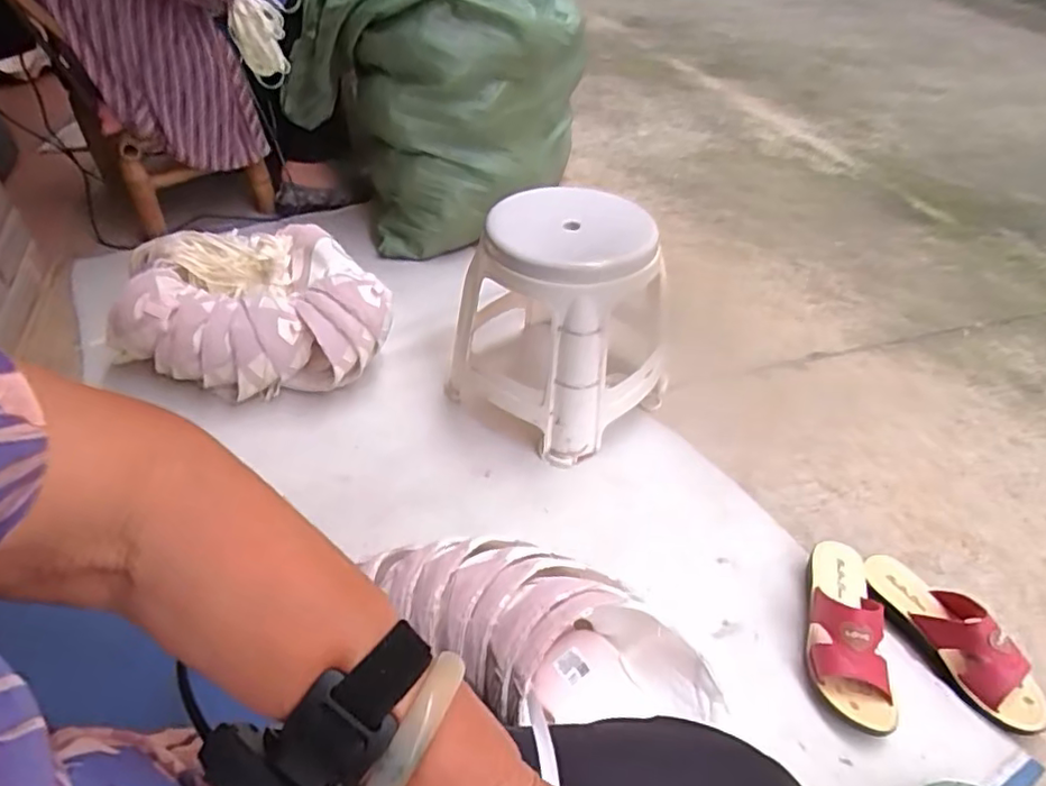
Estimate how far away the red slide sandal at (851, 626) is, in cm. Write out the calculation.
Opposite edges: (838, 541), (864, 730)
Physical size ≈ 22.3 cm
Apparent size = sqrt((864 - 838)^2 + (730 - 541)^2) = 191 px
Focal length ≈ 660 px
Depth = focal length * physical size / apparent size = 660 * 22.3 / 191 = 77.1 cm
